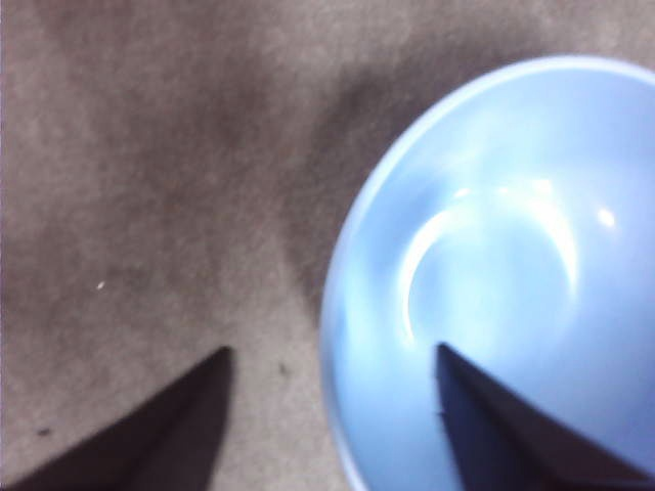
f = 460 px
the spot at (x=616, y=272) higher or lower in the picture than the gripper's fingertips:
higher
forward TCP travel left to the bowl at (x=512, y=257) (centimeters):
4
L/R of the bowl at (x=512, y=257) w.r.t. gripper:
right
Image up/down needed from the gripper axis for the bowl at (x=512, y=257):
up
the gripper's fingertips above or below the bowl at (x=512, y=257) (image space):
below
